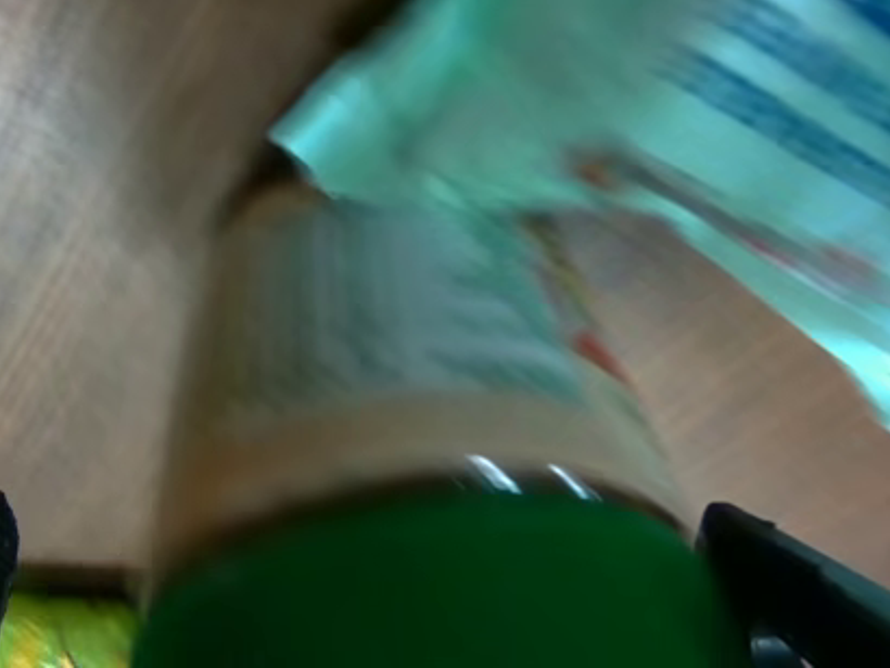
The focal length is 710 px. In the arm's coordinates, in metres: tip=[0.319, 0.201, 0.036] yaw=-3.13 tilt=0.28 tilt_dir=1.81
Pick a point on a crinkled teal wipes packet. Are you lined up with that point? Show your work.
Crinkled teal wipes packet: pixel (723, 46)
Spot straight below the gripper: (338, 292)
Error right in the picture ~ 0.034 m
Error up in the picture ~ 0.063 m
Picture right, in the arm's axes = (cos(yaw), sin(yaw)) = (cos(-3.13), sin(-3.13)) = (-1.000, -0.012)
Picture up, in the arm's axes = (-sin(yaw), cos(yaw)) = (0.012, -1.000)
Move = error right * picture right + error up * picture up = 0.034 * (-1.000, -0.012) + 0.063 * (0.012, -1.000) = (-0.033, -0.063) m
Target = tip + move = (0.319, 0.201) + (-0.033, -0.063) = (0.286, 0.138) m
Distance to move = sqrt((-0.033)**2 + (-0.063)**2) = 0.071 m
Lined up (within 0.02 m)? 0.071 >= 0.02, so no
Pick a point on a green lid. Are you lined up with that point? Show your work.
Green lid: pixel (459, 577)
Spot straight below the gripper: (338, 292)
Error right in the picture ~ 0.008 m
Error up in the picture ~ 0.027 m (measured parallel to the ground, though from here the point appears below the landing spot)
Picture right, in the arm's axes = (cos(yaw), sin(yaw)) = (cos(-3.13), sin(-3.13)) = (-1.000, -0.012)
Picture up, in the arm's axes = (-sin(yaw), cos(yaw)) = (0.012, -1.000)
Move = error right * picture right + error up * picture up = 0.008 * (-1.000, -0.012) + 0.027 * (0.012, -1.000) = (-0.008, -0.027) m
Target = tip + move = (0.319, 0.201) + (-0.008, -0.027) = (0.311, 0.174) m
Distance to move = sqrt((-0.008)**2 + (-0.027)**2) = 0.028 m
Lined up (within 0.02 m)? 0.028 >= 0.02, so no
